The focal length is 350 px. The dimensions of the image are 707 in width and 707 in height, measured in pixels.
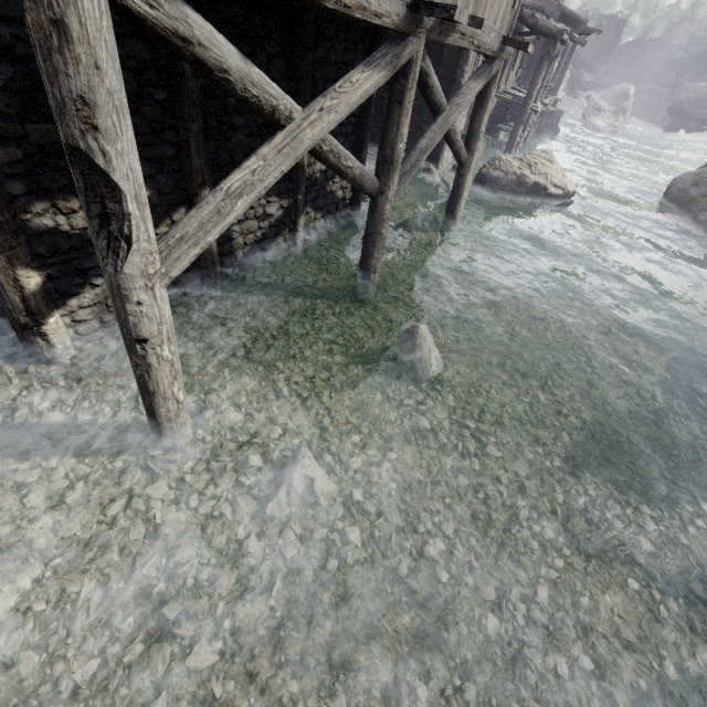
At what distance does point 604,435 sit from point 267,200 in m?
7.62

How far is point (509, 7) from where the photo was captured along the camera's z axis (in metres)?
7.29

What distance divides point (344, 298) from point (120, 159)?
530cm

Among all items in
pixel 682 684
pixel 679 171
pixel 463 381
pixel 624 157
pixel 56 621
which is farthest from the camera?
pixel 624 157

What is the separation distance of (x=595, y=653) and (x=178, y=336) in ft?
22.5

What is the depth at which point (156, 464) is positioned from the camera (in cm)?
433

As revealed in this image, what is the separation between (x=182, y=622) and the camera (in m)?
3.22

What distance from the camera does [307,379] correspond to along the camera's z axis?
5.81 m

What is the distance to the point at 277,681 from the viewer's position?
10.4 feet

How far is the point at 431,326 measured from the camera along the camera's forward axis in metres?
7.56

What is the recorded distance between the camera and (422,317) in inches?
304

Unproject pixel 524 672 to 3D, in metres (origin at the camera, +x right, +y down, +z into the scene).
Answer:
(1.73, 3.22, 3.58)

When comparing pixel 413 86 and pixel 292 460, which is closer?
pixel 292 460

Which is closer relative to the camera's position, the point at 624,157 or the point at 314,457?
the point at 314,457

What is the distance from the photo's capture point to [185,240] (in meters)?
3.29

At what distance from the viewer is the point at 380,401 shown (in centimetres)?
580

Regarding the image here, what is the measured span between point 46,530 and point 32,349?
2.53 metres

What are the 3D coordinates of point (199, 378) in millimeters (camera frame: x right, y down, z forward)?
(-2338, 377, 5363)

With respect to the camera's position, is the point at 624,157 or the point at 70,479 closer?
the point at 70,479

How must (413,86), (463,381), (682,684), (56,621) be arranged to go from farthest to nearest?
(463,381) → (413,86) → (682,684) → (56,621)

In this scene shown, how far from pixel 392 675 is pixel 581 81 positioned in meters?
94.5

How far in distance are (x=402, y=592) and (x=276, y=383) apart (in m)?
3.27

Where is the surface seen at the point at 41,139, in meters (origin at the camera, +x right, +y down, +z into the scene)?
(-3.33, -2.28, 3.77)
